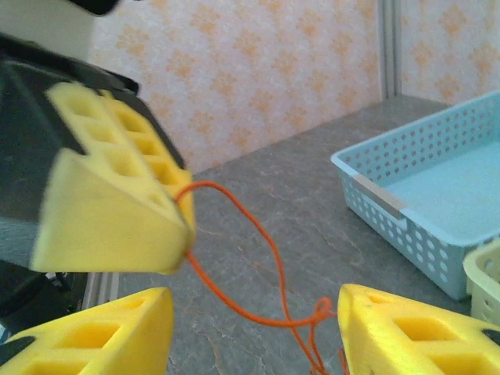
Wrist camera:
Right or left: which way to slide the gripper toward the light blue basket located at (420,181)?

I'm going with right.

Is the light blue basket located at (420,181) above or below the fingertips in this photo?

The light blue basket located at (420,181) appears above the fingertips in the photo.

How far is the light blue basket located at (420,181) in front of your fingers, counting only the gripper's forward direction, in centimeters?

Approximately 32.9 cm.

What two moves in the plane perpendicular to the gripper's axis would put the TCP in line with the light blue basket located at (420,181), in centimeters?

Go 24.2 cm to the right and 11.5 cm down.

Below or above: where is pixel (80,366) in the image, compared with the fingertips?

Pixel (80,366) appears below the fingertips in the image.

